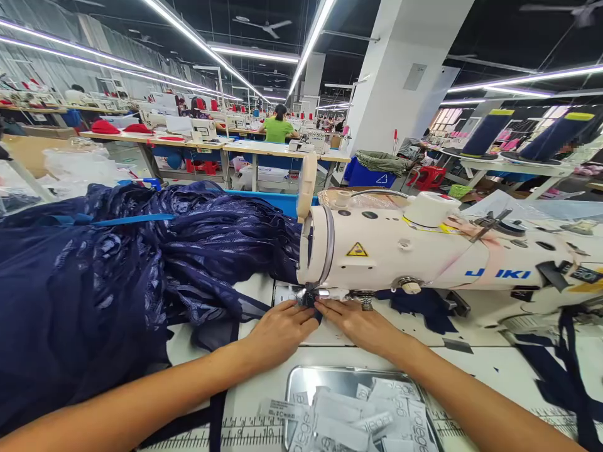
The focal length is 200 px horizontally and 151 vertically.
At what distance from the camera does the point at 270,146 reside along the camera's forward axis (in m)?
1.80

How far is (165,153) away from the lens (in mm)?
1775

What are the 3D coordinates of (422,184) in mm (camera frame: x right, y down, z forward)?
(2332, -1072, 3919)

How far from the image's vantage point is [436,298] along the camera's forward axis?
35.8 cm

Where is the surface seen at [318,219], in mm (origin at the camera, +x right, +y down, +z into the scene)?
(16, -8, 197)

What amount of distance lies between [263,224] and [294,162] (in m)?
1.86

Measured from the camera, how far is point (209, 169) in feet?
10.09

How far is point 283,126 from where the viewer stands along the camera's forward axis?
255.8 cm

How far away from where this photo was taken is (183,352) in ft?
0.87

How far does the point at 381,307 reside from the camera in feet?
1.19

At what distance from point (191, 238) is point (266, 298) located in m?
0.19

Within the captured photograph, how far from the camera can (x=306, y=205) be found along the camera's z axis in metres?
0.23

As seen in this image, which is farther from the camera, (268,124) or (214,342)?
(268,124)

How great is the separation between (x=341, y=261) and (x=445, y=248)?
10.5cm

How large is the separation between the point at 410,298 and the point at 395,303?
3.1 centimetres

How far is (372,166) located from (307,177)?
2.35 meters

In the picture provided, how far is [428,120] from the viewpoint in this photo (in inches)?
90.88

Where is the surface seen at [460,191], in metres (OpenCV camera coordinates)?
(3.067, -0.892, 3.909)

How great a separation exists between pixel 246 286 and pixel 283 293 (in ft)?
0.24
